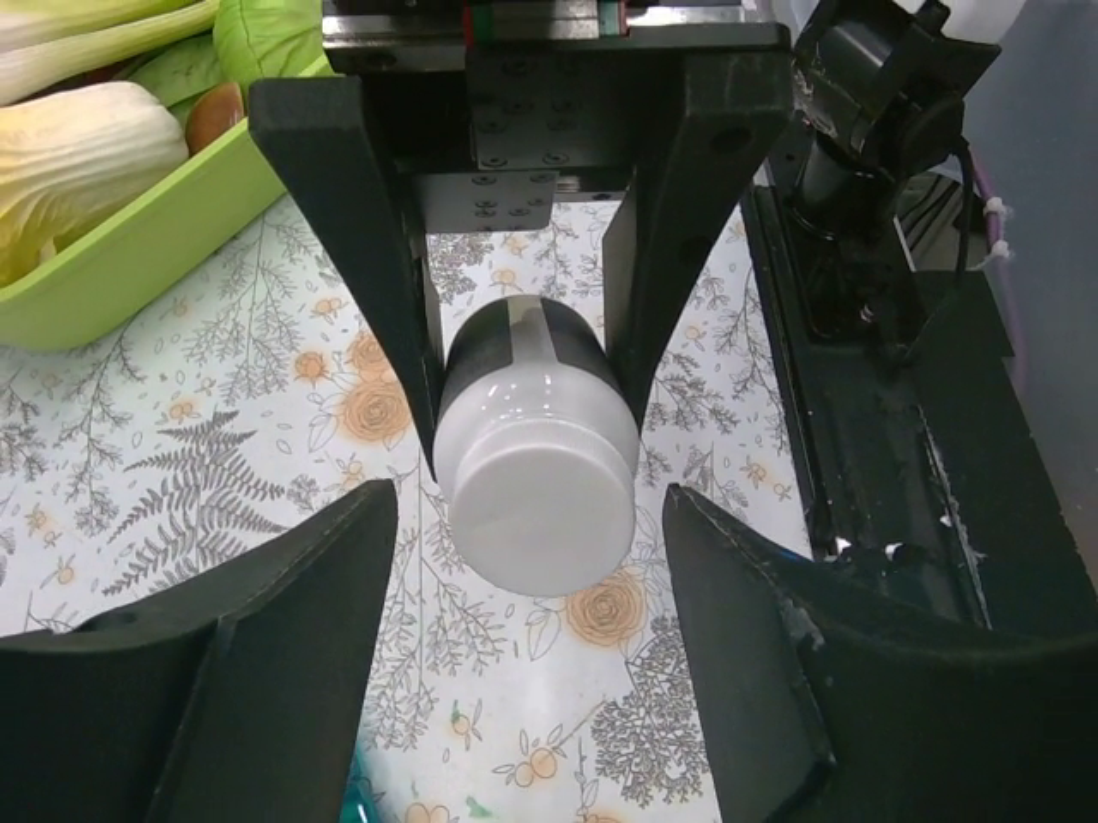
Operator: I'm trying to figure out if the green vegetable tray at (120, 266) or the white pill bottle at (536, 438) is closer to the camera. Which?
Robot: white pill bottle
